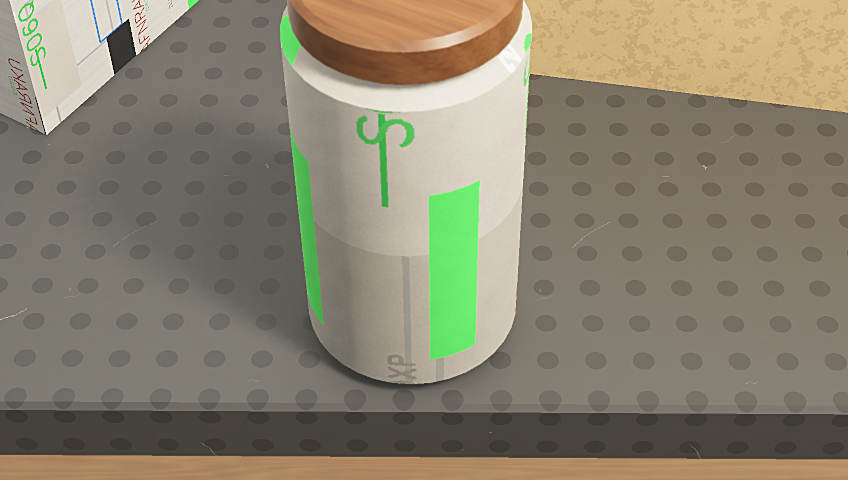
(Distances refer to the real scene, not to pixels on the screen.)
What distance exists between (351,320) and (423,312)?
0.082ft

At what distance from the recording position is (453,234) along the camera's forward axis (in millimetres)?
426

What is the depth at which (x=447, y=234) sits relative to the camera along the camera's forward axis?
1.394ft

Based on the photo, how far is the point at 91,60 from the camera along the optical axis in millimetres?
568

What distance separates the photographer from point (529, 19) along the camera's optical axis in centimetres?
41.1

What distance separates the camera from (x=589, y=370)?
0.486 meters

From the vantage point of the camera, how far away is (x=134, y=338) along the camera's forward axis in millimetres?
496

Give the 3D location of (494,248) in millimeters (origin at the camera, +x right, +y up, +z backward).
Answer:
(21, -3, -443)

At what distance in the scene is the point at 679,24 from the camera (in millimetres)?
552

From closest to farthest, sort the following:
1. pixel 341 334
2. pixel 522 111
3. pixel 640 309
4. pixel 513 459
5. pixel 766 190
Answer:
pixel 522 111 → pixel 341 334 → pixel 640 309 → pixel 766 190 → pixel 513 459

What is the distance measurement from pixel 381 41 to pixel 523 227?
0.547 feet

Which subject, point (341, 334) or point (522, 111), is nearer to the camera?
point (522, 111)

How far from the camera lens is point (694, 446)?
490 mm

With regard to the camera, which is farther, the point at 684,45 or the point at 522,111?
the point at 684,45

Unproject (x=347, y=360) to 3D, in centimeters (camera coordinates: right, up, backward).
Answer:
(-2.5, -3.9, -47.7)

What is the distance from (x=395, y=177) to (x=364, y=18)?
0.047m

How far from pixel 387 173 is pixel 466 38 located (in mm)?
47

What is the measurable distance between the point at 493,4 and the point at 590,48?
19.0 cm

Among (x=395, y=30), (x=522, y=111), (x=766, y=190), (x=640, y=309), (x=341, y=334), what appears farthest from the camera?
(x=766, y=190)

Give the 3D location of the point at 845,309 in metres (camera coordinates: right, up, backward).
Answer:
(0.143, -0.024, -0.502)

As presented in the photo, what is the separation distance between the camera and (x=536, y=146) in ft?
1.826

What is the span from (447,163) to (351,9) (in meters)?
0.051

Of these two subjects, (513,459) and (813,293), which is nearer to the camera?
(813,293)
